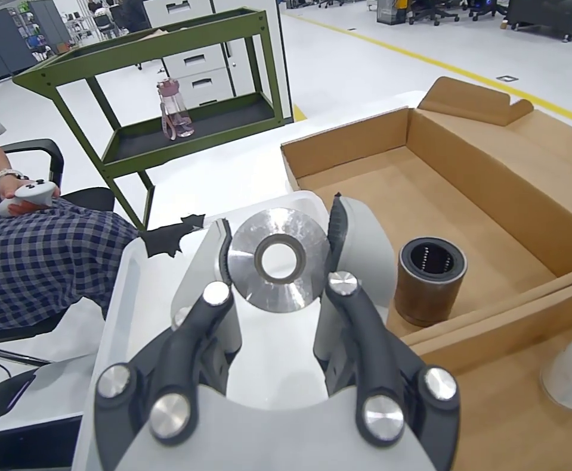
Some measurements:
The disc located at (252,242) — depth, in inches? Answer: Approximately 4.5 inches.
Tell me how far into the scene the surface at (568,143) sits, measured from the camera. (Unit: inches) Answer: Approximately 15.8 inches.
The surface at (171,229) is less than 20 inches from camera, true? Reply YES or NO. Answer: YES.
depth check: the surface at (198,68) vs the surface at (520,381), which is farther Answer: The surface at (198,68).
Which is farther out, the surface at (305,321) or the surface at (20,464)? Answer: The surface at (20,464).
